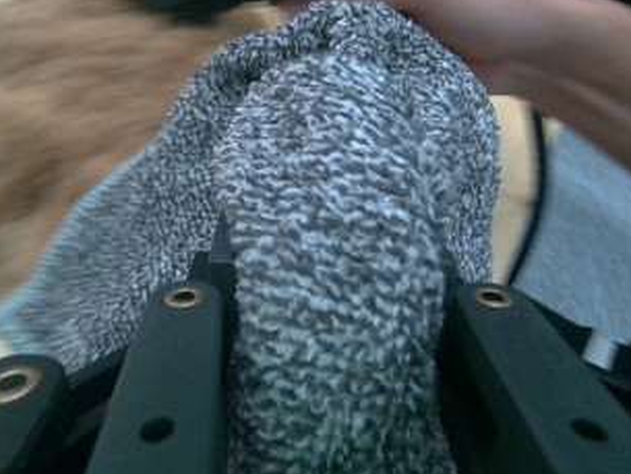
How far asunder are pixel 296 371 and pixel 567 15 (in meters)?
0.205

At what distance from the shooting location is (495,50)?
20.6 cm

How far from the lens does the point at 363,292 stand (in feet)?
0.246

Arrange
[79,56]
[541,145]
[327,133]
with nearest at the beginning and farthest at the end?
1. [327,133]
2. [79,56]
3. [541,145]

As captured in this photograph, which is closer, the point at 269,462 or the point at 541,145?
the point at 269,462

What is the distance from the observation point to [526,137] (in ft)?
1.308

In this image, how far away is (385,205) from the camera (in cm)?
8.0

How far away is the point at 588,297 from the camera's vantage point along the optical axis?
131.0 cm

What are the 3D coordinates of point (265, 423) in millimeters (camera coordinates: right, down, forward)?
(-8, 30, 72)

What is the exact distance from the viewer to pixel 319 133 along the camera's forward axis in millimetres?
86

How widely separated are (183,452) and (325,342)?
0.030 meters

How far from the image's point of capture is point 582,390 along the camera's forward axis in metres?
0.060

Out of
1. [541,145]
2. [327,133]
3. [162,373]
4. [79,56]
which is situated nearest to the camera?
[162,373]

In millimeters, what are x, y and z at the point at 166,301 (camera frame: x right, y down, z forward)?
(-26, 11, 75)

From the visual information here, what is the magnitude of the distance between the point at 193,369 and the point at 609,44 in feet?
0.746

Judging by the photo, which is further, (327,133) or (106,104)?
(106,104)

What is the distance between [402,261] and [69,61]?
0.608ft

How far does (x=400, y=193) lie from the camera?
81 millimetres

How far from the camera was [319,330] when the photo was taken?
0.073 metres

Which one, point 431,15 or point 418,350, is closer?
point 418,350

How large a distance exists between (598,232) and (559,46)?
4.874 feet

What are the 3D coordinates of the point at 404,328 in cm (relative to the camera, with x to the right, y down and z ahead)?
(1.4, 1.5, 7.5)
